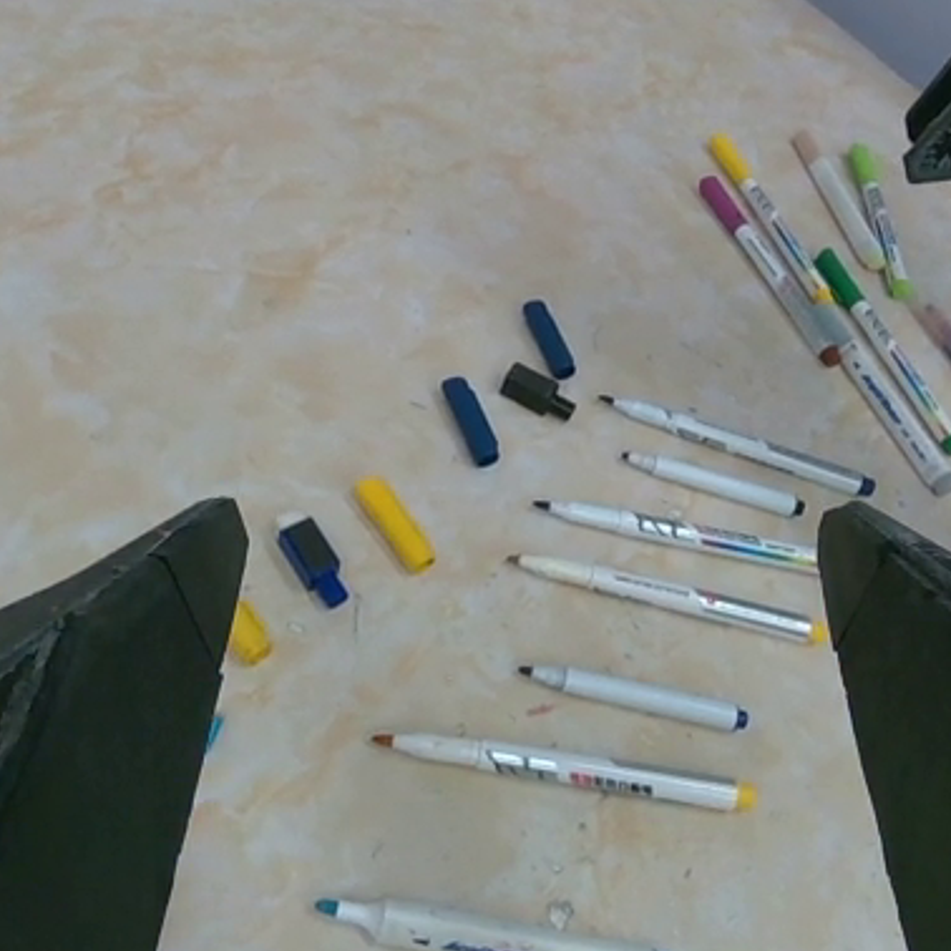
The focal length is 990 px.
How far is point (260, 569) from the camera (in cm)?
35.9
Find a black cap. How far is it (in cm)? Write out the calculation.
Location: (524, 386)
Opposite edges: (507, 376), (571, 411)
Size in the image = √((571 - 507)² + (411 - 376)²) = 73 px
True size ≈ 3.3 cm
Depth = focal length · true size / size in the image = 990 · 3.3 / 73 = 44.8 cm
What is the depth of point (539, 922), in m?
0.31
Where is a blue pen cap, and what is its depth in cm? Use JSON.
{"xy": [461, 401], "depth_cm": 42.3}
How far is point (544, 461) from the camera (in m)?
0.42
